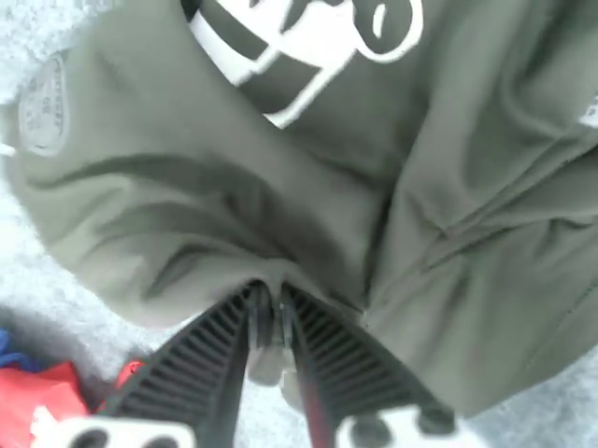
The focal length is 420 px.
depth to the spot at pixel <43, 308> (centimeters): 19.0
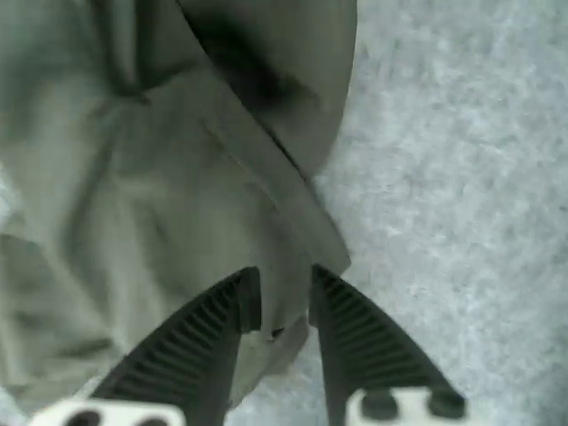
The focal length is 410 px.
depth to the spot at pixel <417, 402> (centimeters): 7.6
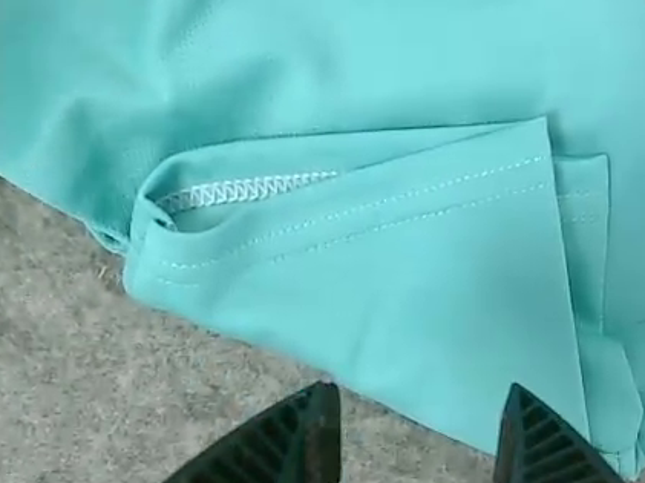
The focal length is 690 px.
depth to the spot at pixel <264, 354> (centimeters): 21.0
